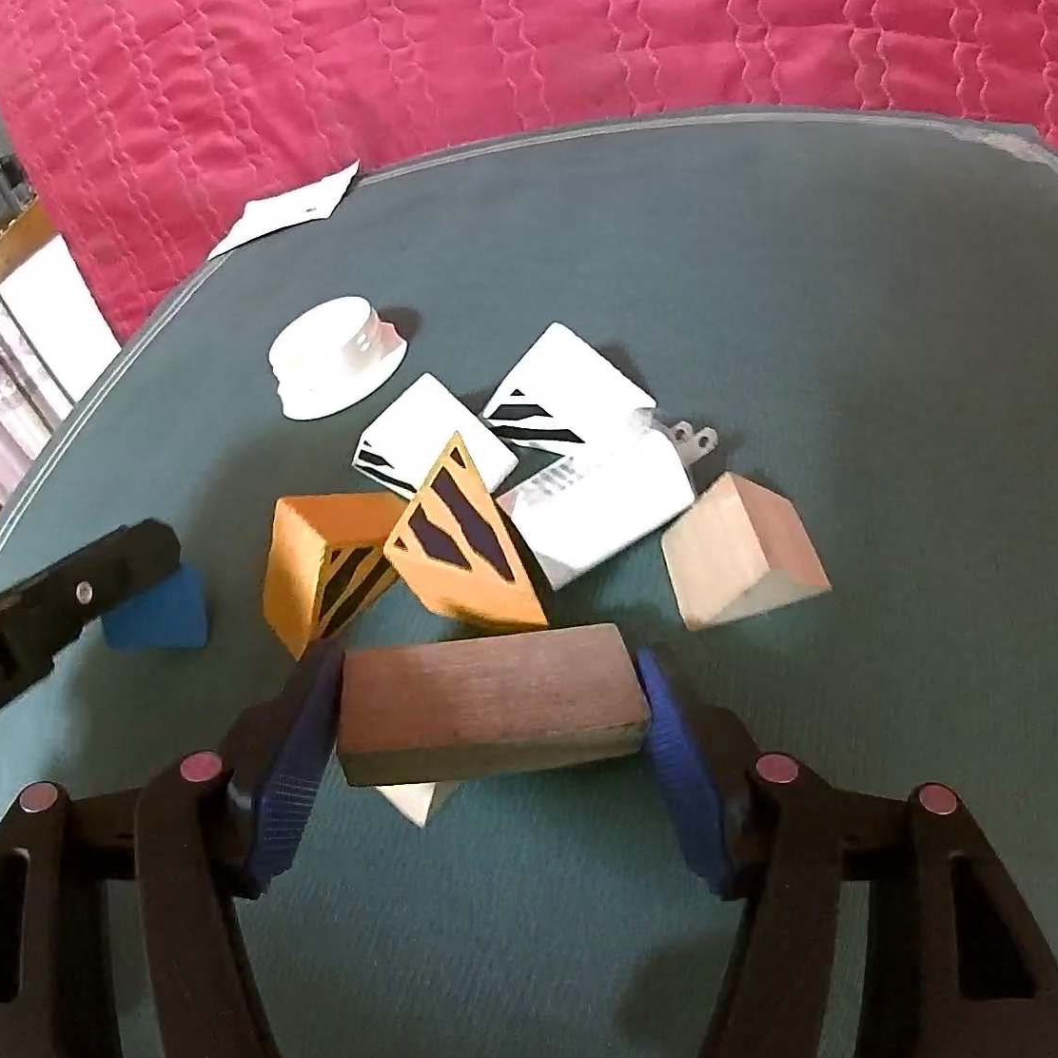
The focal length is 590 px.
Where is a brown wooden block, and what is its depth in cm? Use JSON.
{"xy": [495, 702], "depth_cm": 10.6}
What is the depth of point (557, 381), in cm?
17.2
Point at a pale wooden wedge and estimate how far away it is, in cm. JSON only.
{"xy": [742, 564], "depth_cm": 12.3}
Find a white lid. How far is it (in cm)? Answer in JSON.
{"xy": [338, 369], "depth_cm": 23.2}
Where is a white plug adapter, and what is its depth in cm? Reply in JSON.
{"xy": [599, 512], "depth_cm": 14.1}
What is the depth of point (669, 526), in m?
0.152
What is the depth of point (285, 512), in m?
0.160
